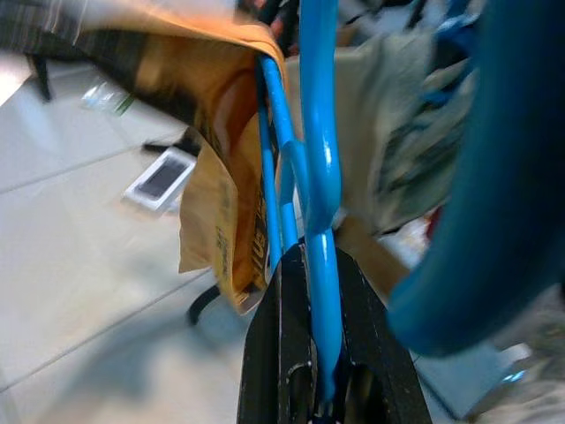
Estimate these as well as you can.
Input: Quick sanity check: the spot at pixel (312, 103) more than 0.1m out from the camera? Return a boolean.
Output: false
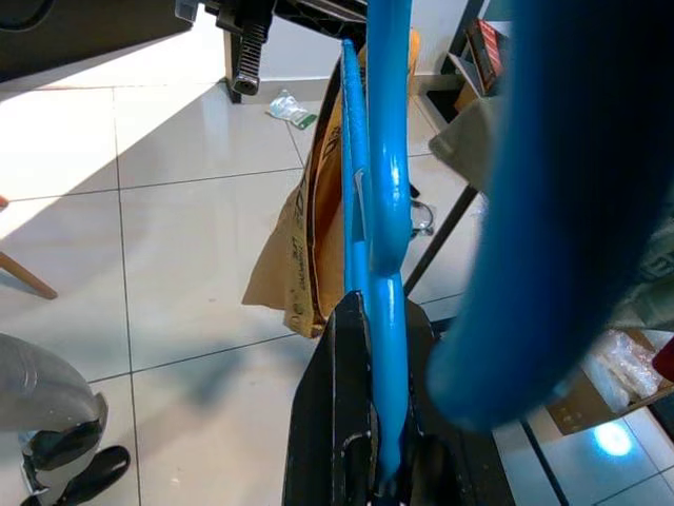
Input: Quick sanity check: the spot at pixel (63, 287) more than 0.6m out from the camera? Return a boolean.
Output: true
